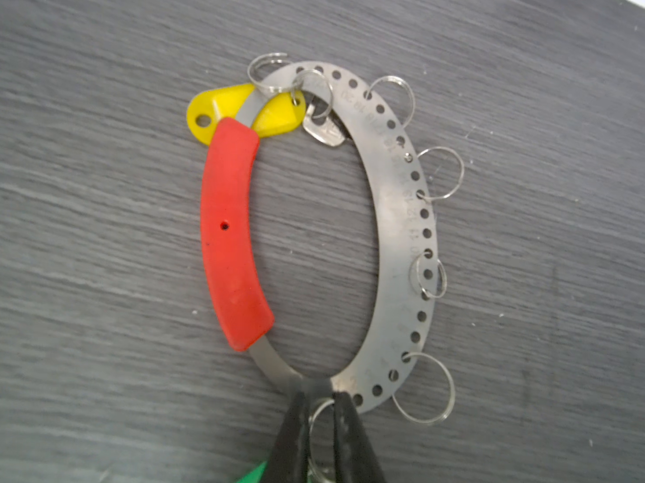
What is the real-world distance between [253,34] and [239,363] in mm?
136

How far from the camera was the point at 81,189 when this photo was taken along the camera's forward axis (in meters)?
0.11

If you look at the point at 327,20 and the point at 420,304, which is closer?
the point at 420,304

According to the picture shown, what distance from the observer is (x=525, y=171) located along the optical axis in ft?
0.49

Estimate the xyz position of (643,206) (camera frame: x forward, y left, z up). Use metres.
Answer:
(0.161, -0.176, 0.018)

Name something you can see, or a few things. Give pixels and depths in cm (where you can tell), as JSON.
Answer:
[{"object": "silvery key", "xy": [326, 131], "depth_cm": 13.0}, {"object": "keyring", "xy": [405, 209]}, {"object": "red sleeve", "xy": [229, 232], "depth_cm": 10.6}, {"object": "yellow tag", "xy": [213, 108], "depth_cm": 11.9}, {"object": "small split ring", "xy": [315, 423]}]

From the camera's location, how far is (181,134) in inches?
4.77

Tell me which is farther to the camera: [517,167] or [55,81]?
[517,167]

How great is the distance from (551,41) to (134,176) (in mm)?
239

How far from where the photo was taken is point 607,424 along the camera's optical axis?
129 mm

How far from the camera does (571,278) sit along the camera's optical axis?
14.2cm

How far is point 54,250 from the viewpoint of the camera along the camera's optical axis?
0.10 meters

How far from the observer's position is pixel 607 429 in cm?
12.9

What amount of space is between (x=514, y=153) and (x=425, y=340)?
104 mm

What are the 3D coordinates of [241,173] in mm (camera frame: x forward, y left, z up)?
(112, 31, 24)

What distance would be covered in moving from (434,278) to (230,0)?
153 millimetres

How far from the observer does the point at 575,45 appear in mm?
181

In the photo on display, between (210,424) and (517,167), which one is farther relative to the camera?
(517,167)
